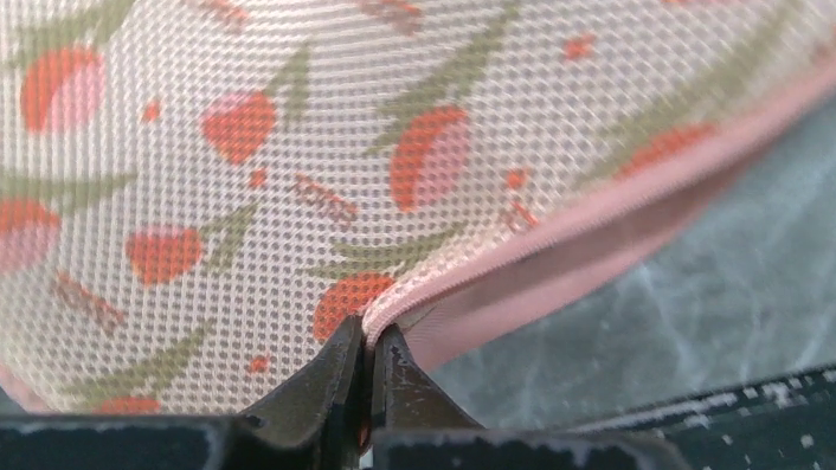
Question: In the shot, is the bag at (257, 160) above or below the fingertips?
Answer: The bag at (257, 160) appears above the fingertips in the shot.

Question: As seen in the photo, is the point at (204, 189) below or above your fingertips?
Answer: In the photo, the point at (204, 189) is above the fingertips.

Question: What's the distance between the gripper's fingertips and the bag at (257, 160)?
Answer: 7.2 cm from the fingertips.

